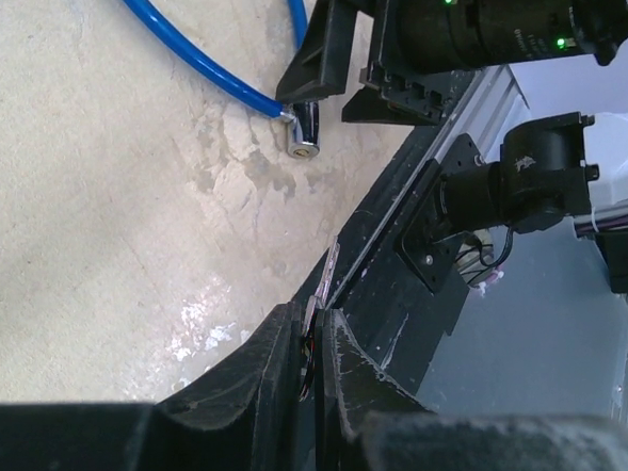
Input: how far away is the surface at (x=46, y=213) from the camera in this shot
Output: 24.8 cm from the camera.
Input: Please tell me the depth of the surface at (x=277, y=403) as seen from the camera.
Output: Roughly 7.6 cm.
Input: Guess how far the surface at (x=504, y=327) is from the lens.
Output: That's 51.7 cm.
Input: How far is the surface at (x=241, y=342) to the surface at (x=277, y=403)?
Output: Looks like 24.1 cm.
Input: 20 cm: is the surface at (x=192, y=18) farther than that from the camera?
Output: yes
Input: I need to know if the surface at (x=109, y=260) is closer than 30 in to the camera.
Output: yes
